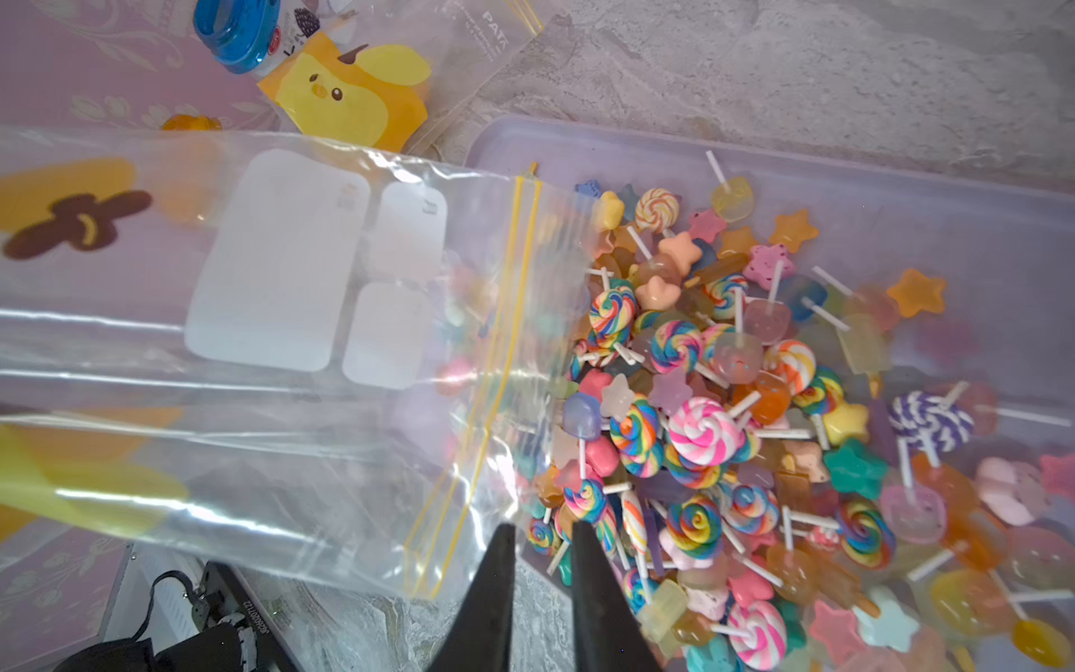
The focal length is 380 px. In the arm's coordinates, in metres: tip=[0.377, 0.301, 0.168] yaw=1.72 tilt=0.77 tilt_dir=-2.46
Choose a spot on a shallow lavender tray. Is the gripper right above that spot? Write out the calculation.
Shallow lavender tray: at (958, 192)
Spot straight below the gripper: (540, 544)
Offset right in the image: about 0.147 m
Offset up in the image: about 0.124 m
Image right, in the arm's axes = (cos(yaw), sin(yaw)) = (cos(1.72), sin(1.72)) = (-0.149, 0.989)
Image up, in the arm's axes = (-sin(yaw), cos(yaw)) = (-0.989, -0.149)
Move = offset right * image right + offset up * image up = 0.147 * (-0.149, 0.989) + 0.124 * (-0.989, -0.149) = (-0.145, 0.127) m
Goal = tip + move = (0.377, 0.301) + (-0.145, 0.127) = (0.232, 0.428) m
Distance to move = sqrt((-0.145)^2 + 0.127^2) = 0.193 m
Lined up (within 0.02 m)? 0.193 >= 0.02, so no
